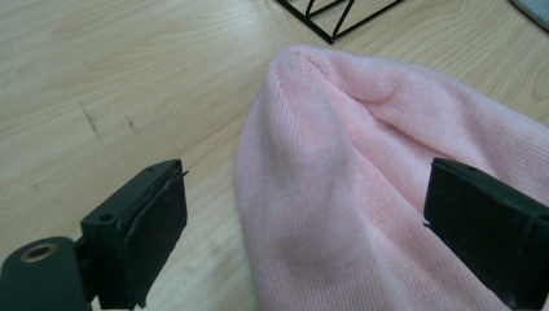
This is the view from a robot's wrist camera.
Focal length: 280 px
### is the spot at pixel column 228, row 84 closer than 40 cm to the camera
Yes

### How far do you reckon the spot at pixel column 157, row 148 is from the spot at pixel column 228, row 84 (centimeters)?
My estimate is 6.8 cm.

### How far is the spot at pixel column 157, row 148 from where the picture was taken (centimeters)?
Somewhere near 17.9 cm.

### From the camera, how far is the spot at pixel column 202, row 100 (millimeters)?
Roughly 198 mm from the viewpoint.

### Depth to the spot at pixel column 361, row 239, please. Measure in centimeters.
It's 15.8 cm away.

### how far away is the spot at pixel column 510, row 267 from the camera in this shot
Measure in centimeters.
The spot at pixel column 510, row 267 sits about 6.6 cm away.

